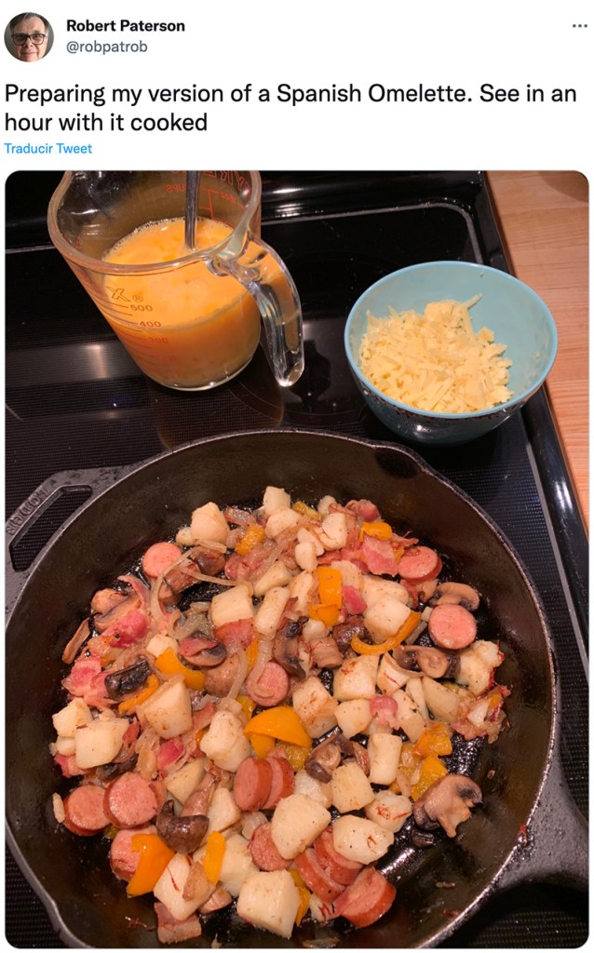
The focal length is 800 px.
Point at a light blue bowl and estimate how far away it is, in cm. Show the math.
Position in the image: (491, 313)
Edges: (350, 364), (554, 322)
Size in the image = √((554 - 350)² + (364 - 322)²) = 208 px
Physical size ≈ 13.9 cm
Depth = focal length · physical size / size in the image = 800 · 13.9 / 208 = 53.5 cm
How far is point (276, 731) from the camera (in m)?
0.423
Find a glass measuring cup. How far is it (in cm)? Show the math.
Position in the image: (175, 280)
Edges: (63, 177), (302, 369)
Size in the image = √((302 - 63)² + (369 - 177)²) = 307 px
Physical size ≈ 19.8 cm
Depth = focal length · physical size / size in the image = 800 · 19.8 / 307 = 51.6 cm
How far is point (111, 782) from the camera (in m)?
0.426
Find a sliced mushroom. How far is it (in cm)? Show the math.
Position in the image: (447, 803)
Edges: (417, 824), (476, 784)
Size in the image = √((476 - 417)² + (824 - 784)²) = 71 px
Physical size ≈ 3.6 cm
Depth = focal length · physical size / size in the image = 800 · 3.6 / 71 = 40.6 cm
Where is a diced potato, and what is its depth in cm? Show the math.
Position in the image: (298, 825)
Edges: (278, 852), (313, 798)
Size in the image = √((313 - 278)² + (852 - 798)²) = 64 px
Physical size ≈ 3.2 cm
Depth = focal length · physical size / size in the image = 800 · 3.2 / 64 = 40.0 cm
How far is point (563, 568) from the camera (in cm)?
49.4
